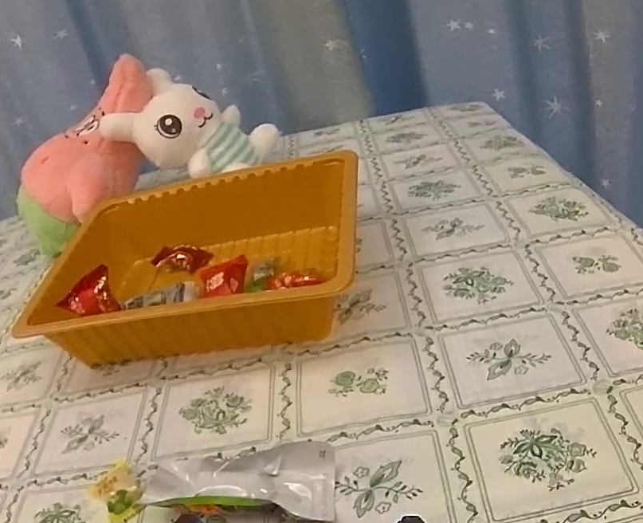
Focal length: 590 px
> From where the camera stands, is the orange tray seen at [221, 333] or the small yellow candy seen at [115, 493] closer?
small yellow candy
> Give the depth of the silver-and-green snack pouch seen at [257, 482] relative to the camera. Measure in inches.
11.9
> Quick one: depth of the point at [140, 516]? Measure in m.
0.321
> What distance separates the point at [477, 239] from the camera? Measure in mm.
497
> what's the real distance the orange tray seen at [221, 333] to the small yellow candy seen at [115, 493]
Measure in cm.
14.1
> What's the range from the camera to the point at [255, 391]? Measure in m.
0.396
